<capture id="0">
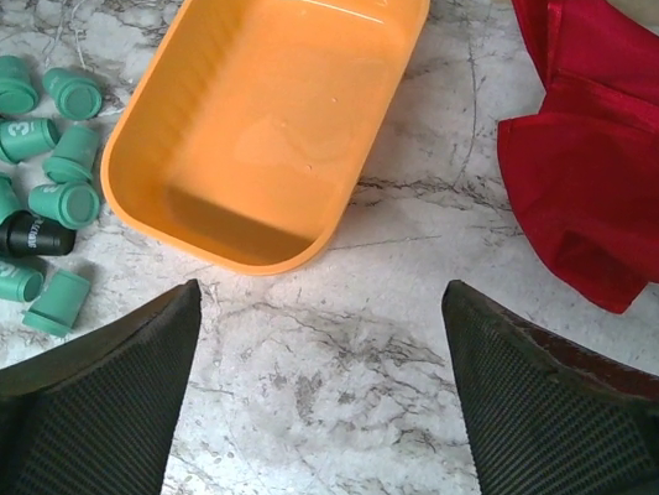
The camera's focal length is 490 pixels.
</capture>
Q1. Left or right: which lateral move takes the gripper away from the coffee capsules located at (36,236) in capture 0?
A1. right

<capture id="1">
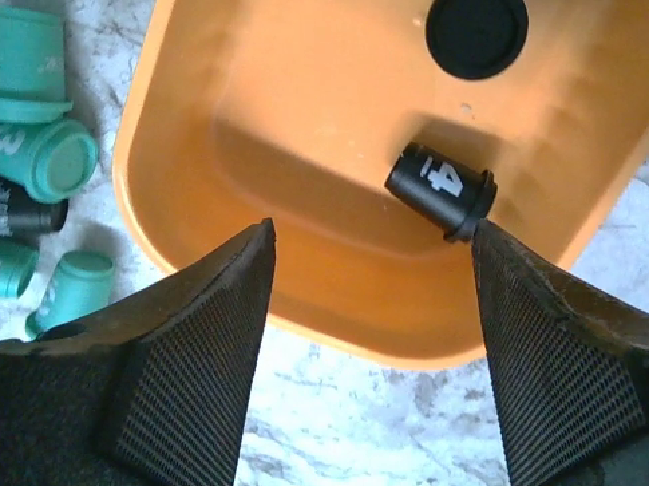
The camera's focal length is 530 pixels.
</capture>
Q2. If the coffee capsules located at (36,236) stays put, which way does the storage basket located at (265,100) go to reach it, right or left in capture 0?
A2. left

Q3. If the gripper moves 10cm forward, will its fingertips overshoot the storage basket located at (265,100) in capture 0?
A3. No

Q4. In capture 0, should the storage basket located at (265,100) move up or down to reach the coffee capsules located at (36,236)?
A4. down

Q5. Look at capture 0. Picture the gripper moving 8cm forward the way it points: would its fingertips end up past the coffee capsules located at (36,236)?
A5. No

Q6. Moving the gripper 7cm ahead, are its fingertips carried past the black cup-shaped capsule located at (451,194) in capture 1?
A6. Yes

